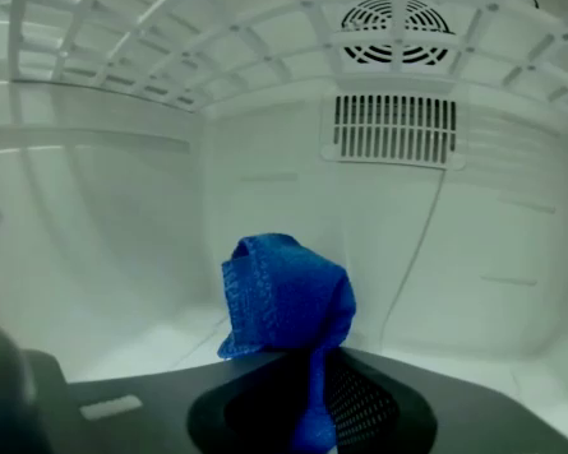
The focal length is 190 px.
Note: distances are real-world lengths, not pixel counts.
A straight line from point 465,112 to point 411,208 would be 8.3 centimeters long.
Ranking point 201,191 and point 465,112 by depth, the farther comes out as point 201,191.
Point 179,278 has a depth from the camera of 17.8 centimeters.
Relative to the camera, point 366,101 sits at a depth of 12.4 centimeters.
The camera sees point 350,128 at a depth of 13.2 centimeters.
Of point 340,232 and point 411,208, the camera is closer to point 411,208.
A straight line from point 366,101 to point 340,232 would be 10.2 centimeters long.
